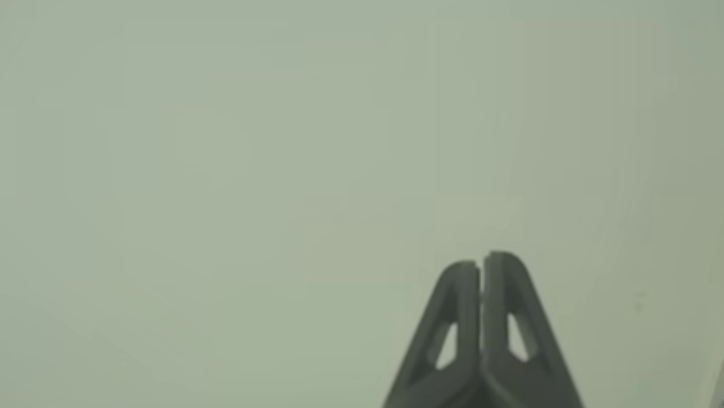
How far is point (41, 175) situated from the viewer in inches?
30.07

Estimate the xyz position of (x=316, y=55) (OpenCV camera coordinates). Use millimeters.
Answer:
(-44, -148, 697)

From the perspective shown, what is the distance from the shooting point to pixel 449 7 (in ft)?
2.20

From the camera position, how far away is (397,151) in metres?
0.74

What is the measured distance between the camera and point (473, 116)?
719 mm

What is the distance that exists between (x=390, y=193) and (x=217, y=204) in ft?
0.61

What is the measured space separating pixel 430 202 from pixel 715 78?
0.34 meters

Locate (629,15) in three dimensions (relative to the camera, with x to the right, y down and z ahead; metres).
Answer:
(0.273, -0.194, 0.665)

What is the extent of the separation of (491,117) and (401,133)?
97 mm

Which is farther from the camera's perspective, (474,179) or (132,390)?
(132,390)

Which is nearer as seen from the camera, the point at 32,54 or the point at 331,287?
the point at 32,54

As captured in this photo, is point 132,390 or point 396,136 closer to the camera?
point 396,136

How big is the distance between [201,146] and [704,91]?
54.3 centimetres

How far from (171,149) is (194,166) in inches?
1.14

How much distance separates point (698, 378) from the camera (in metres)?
0.87

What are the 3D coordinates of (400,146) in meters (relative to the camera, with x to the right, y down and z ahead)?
(0.042, -0.062, 0.738)

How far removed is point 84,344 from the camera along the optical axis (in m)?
0.86

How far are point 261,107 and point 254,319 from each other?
266mm

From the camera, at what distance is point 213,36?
69.2cm

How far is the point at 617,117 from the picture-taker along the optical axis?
0.71 meters

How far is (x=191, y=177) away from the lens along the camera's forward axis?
0.76 meters
